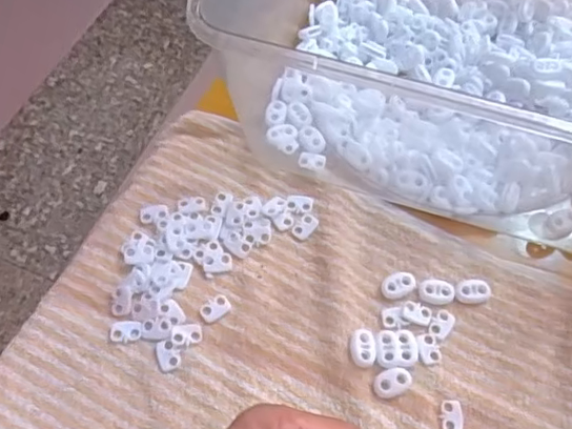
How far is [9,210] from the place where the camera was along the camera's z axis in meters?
0.977

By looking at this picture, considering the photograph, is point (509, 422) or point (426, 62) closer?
point (509, 422)

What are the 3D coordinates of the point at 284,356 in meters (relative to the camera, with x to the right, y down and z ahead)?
(-0.001, 0.085, 0.353)

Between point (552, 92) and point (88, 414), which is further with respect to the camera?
point (552, 92)

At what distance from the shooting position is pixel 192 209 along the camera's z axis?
401 millimetres

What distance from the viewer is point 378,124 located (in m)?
0.423

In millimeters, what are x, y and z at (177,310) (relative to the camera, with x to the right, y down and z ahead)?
(-66, 59, 365)

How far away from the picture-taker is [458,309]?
0.366 m

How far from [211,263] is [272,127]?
4.12 inches

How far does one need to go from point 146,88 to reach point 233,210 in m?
0.790

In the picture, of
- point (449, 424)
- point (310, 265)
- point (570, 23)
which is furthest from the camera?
point (570, 23)

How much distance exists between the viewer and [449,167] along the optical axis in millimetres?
396

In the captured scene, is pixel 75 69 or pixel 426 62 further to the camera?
pixel 75 69

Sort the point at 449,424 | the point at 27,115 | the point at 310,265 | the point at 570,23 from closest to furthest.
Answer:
1. the point at 449,424
2. the point at 310,265
3. the point at 570,23
4. the point at 27,115

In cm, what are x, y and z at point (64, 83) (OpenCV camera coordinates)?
(-41.0, -24.3, 111.7)

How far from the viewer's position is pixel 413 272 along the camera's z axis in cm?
37.8

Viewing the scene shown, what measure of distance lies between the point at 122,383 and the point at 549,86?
1.121 feet

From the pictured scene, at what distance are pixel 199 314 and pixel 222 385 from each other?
0.149 feet

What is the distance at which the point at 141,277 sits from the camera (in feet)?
1.223

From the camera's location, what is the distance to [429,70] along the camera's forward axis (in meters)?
0.446

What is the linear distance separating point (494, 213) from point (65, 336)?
11.08 inches

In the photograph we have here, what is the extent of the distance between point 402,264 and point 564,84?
174mm

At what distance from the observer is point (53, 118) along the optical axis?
42.33 inches
